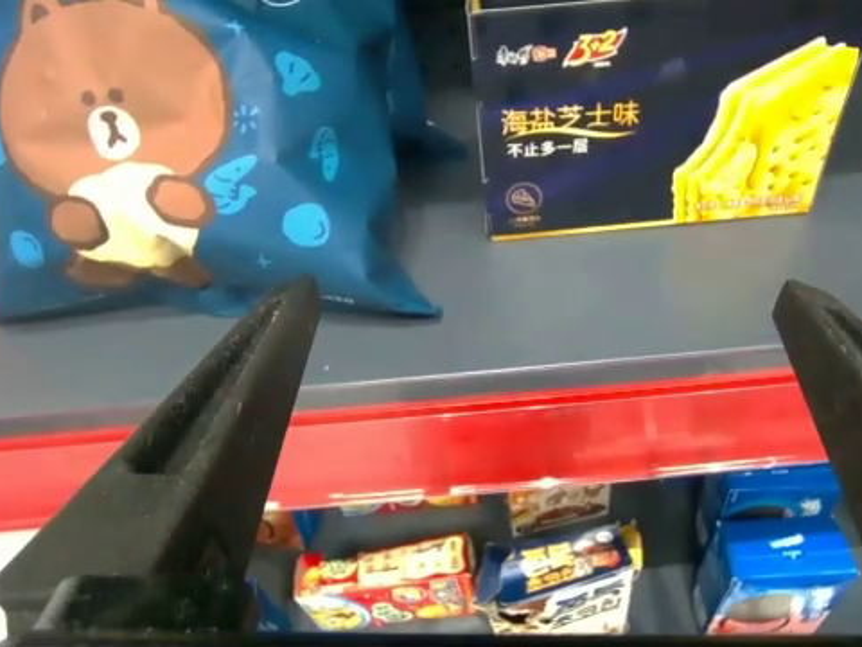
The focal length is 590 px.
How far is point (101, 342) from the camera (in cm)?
27.2
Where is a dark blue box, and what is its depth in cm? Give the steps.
Pixel: (672, 117)
Edge pixels: (476, 120), (839, 120)
Size in the image = 839 - 476 = 363 px
Physical size ≈ 16.5 cm
Depth = focal length × physical size / size in the image = 590 × 16.5 / 363 = 26.8 cm
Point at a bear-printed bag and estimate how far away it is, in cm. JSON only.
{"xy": [162, 153], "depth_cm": 22.0}
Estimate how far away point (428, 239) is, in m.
0.303
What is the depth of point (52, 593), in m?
0.061
